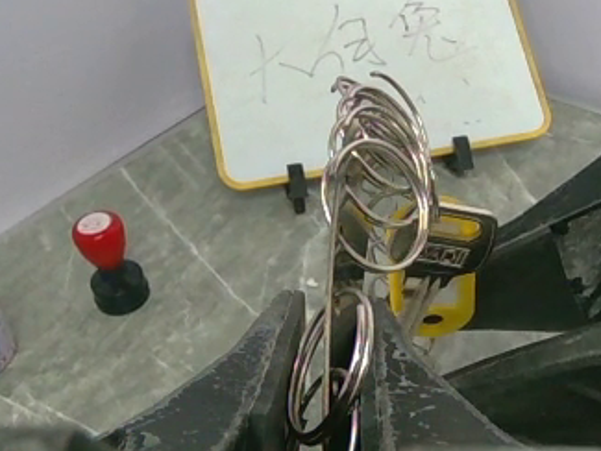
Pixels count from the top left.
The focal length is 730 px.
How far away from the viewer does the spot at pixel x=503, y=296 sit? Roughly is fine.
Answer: Somewhere near 190 millimetres.
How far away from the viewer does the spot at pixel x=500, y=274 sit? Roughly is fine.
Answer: Depth: 184 millimetres.
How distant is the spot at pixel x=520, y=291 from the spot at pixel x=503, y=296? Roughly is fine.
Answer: Somewhere around 5 millimetres.
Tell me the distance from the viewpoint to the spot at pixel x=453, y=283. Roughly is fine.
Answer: Its depth is about 181 millimetres.
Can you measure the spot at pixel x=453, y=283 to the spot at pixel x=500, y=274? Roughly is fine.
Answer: ~13 millimetres
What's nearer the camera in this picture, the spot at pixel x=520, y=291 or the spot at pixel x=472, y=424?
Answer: The spot at pixel x=472, y=424 is in front.
